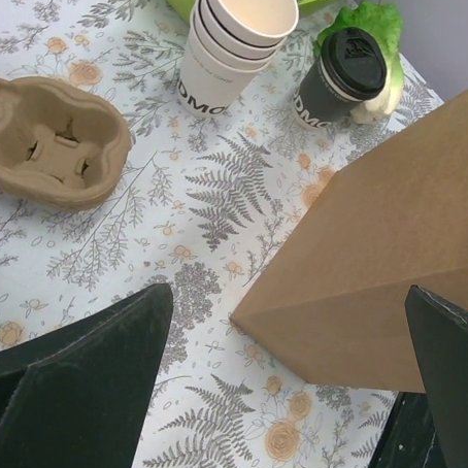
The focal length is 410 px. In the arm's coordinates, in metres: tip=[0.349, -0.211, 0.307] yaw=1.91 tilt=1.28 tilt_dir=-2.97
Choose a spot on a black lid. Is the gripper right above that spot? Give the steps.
Black lid: pixel (355, 64)
Spot straight below the gripper: (147, 355)
Offset right in the image ~ 0.165 m
Offset up in the image ~ 0.323 m
Image right, in the arm's axes = (cos(yaw), sin(yaw)) = (cos(1.91), sin(1.91)) = (-0.333, 0.943)
Image up, in the arm's axes = (-sin(yaw), cos(yaw)) = (-0.943, -0.333)
Move = offset right * image right + offset up * image up = 0.165 * (-0.333, 0.943) + 0.323 * (-0.943, -0.333) = (-0.360, 0.048) m
Goal = tip + move = (0.349, -0.211) + (-0.360, 0.048) = (-0.011, -0.163) m
Distance to move = sqrt((-0.360)**2 + 0.048**2) = 0.363 m
Lined up (within 0.02 m)? 0.363 >= 0.02, so no
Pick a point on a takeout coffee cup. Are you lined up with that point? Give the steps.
Takeout coffee cup: pixel (258, 20)
Spot straight below the gripper: (147, 355)
Offset right in the image ~ 0.027 m
Offset up in the image ~ 0.270 m
Image right, in the arm's axes = (cos(yaw), sin(yaw)) = (cos(1.91), sin(1.91)) = (-0.333, 0.943)
Image up, in the arm's axes = (-sin(yaw), cos(yaw)) = (-0.943, -0.333)
Move = offset right * image right + offset up * image up = 0.027 * (-0.333, 0.943) + 0.270 * (-0.943, -0.333) = (-0.264, -0.064) m
Goal = tip + move = (0.349, -0.211) + (-0.264, -0.064) = (0.085, -0.275) m
Distance to move = sqrt((-0.264)**2 + (-0.064)**2) = 0.272 m
Lined up (within 0.02 m)? 0.272 >= 0.02, so no
